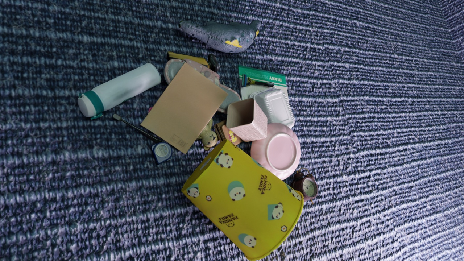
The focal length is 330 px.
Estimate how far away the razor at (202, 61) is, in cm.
103.8
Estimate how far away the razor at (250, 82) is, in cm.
115.6
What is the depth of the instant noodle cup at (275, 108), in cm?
113.5
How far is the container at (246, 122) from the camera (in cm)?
100.1
